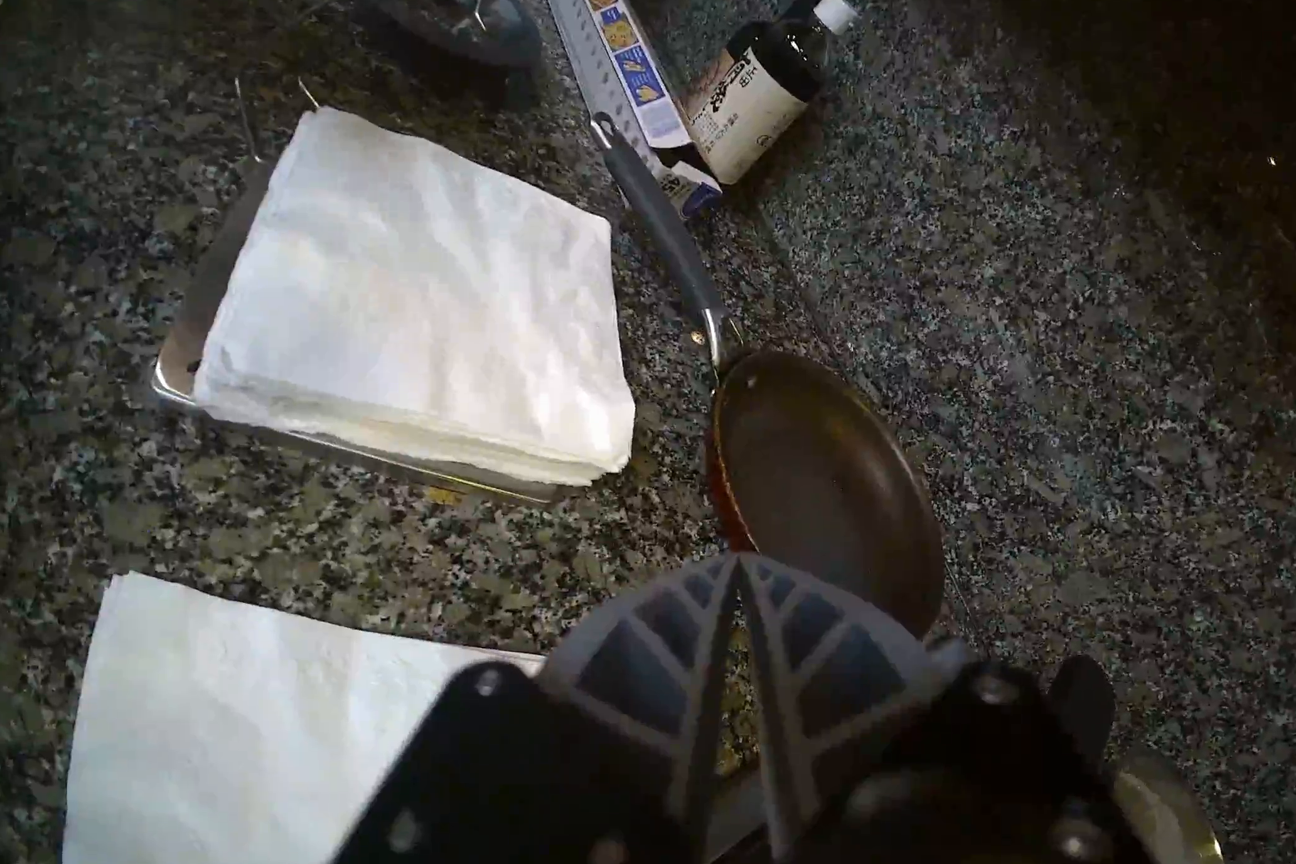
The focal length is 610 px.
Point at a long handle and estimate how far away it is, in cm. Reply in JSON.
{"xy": [674, 245], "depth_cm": 38.5}
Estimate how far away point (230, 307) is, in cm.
20.1
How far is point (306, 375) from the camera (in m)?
0.20
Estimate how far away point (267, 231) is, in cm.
22.1
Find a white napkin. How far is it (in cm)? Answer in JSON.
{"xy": [418, 305], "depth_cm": 25.0}
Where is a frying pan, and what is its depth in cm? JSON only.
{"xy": [814, 482], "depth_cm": 42.4}
